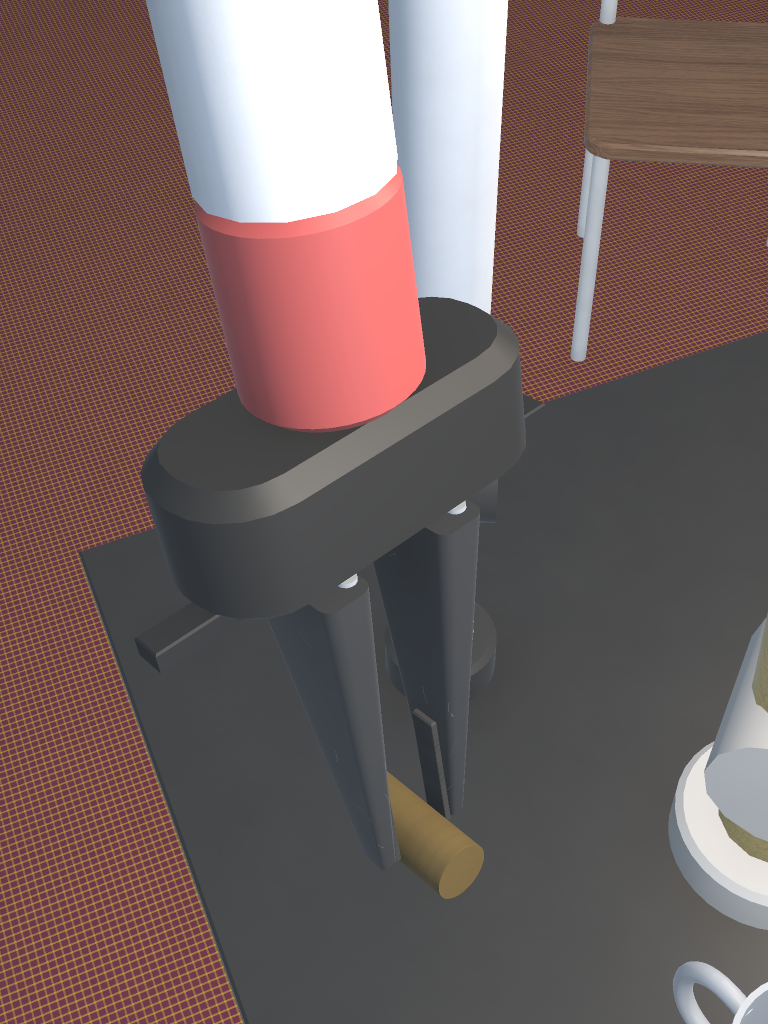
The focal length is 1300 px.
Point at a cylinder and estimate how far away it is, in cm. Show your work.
Position in the image: (433, 843)
Edge pixels: (402, 862), (440, 814)
Apparent size = √((440 − 402)² + (862 − 814)²) = 61 px
Physical size ≈ 1.7 cm
Distance = focal length × physical size ÷ apparent size = 1300 × 1.7 ÷ 61 = 36.2 cm
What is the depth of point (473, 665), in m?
0.798
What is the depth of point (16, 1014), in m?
1.613
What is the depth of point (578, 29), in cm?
321.1
